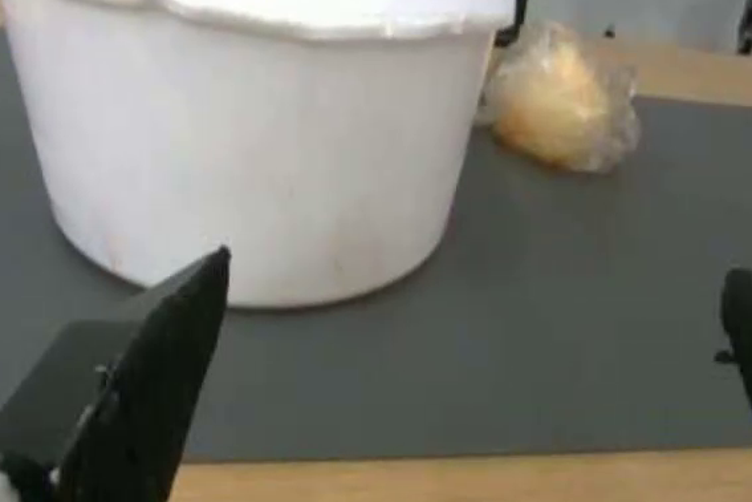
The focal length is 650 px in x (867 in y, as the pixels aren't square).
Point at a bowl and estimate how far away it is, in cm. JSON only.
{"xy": [252, 142], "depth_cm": 21.5}
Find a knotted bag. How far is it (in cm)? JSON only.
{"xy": [563, 101], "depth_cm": 39.6}
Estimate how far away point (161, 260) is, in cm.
23.9
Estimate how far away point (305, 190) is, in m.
0.228
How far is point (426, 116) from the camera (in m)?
0.240
